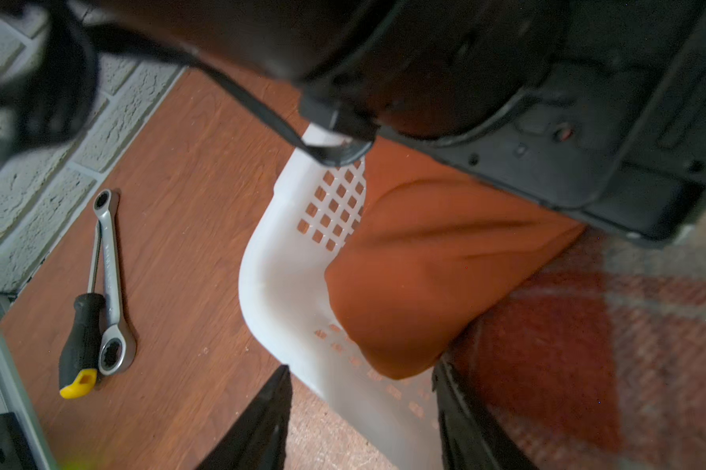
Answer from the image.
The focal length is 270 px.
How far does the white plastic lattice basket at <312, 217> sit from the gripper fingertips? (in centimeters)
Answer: 10.7
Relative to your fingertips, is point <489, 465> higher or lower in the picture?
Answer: lower
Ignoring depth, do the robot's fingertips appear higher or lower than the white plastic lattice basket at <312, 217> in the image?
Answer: lower
